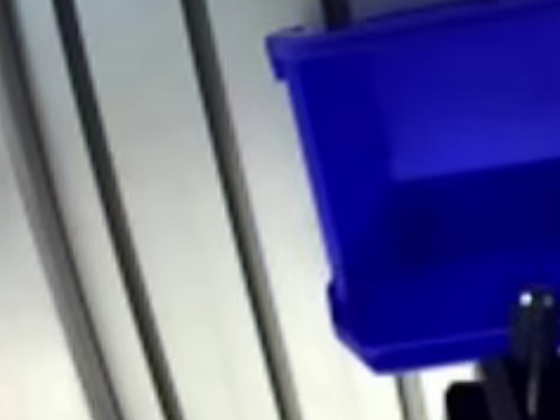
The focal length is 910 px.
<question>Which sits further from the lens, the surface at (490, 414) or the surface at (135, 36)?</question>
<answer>the surface at (135, 36)</answer>
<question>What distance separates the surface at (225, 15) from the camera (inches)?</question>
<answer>approx. 13 inches</answer>
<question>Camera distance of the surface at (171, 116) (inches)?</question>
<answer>approx. 13 inches</answer>
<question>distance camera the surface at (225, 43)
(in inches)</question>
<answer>approx. 13 inches</answer>
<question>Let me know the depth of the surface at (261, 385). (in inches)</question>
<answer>approx. 14 inches</answer>
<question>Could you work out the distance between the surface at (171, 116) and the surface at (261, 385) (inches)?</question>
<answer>approx. 4 inches</answer>
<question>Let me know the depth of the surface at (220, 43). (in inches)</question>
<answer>approx. 13 inches</answer>
